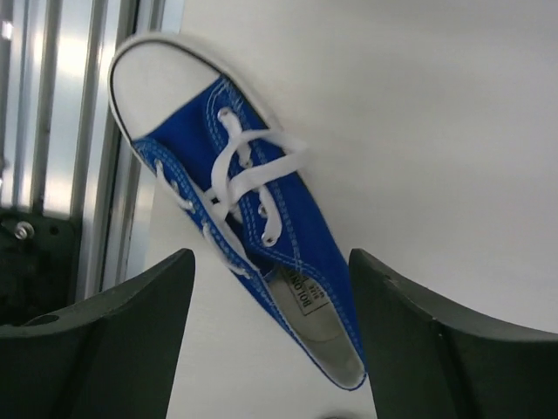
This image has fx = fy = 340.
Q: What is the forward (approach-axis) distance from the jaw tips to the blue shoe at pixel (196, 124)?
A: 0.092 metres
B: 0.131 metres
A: A
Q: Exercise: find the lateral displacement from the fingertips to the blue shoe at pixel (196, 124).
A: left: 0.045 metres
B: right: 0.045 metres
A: A
